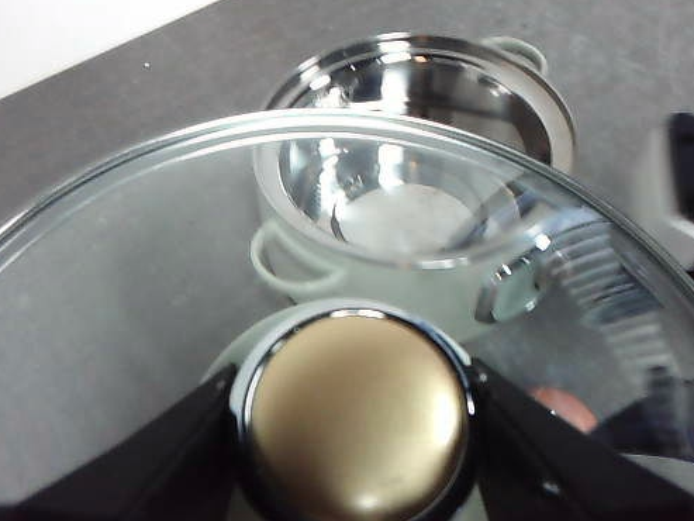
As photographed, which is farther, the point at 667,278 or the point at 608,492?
the point at 667,278

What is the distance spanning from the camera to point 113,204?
0.617 ft

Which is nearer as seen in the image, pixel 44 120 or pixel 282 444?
pixel 282 444

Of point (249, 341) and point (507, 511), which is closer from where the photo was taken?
point (507, 511)

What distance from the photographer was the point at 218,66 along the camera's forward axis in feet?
2.400

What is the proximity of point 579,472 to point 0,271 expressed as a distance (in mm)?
158

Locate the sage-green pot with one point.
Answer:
[316,259]

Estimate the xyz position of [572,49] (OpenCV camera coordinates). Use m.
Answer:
(0.253, -0.237, 0.716)

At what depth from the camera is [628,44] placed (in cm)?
71.5

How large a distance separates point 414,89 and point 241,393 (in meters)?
0.480

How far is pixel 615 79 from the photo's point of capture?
0.685m

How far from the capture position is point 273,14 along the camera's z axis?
781 millimetres

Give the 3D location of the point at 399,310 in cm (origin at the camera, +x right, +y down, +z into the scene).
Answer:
(0.9, 0.9, 11.4)

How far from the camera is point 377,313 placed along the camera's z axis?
11.4 centimetres

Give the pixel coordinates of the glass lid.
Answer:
(104, 309)

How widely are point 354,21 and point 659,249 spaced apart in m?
0.654

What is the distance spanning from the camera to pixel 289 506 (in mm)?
98

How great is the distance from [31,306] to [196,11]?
688 millimetres

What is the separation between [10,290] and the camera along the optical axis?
18.3 centimetres
